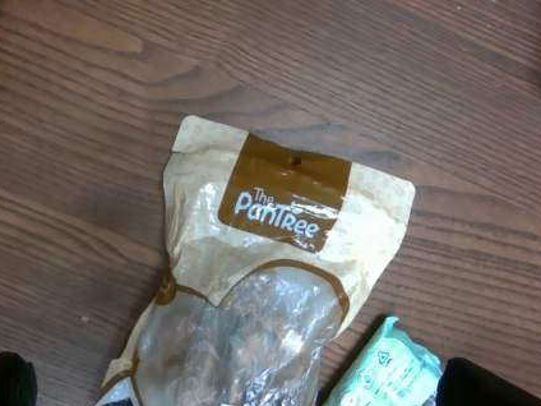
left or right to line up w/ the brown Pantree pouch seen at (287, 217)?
Right, that's it.
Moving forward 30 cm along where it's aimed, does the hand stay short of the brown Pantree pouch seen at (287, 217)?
nope
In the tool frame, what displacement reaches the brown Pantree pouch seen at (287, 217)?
It's 3.5 cm right, 3.1 cm down and 15.8 cm forward in the gripper's frame.
